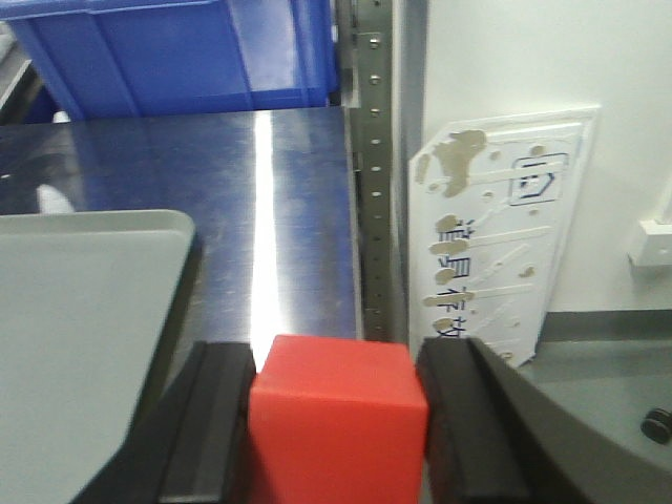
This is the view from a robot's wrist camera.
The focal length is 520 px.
Operator: Camera-to-small bright red cube at pixel (337, 419) range? Tell me briefly.
Robot: Looks like 9.6 centimetres.
Operator: Checking: how far is the white lettered placard at pixel (503, 232) from the small bright red cube at pixel (337, 419)? Tell me briefly.
Robot: approx 91.8 centimetres
Operator: please estimate depth for the white lettered placard at pixel (503, 232)
Answer in a sentence.
Robot: The depth is 96.0 centimetres.
Operator: Would you say the spot at pixel (302, 341) or the shallow grey plastic tray at pixel (84, 315) is farther from the camera? Tell me briefly.
Robot: the shallow grey plastic tray at pixel (84, 315)
Operator: Of the two, the spot at pixel (306, 307) and the spot at pixel (656, 246), which is closest to the camera? Tell me briefly.
Robot: Should be the spot at pixel (306, 307).
Operator: What distance separates the spot at pixel (561, 372) from the camera? Tell me briefly.
Robot: Depth: 118.4 centimetres.
Operator: Which is nearer to the camera, would you say: the spot at pixel (506, 452) or the spot at pixel (520, 248)? Answer in a sentence.
Robot: The spot at pixel (506, 452) is closer.
Operator: The shallow grey plastic tray at pixel (84, 315) to the spot at pixel (561, 372), how far? Answer in a sentence.
Robot: My estimate is 109.7 centimetres.
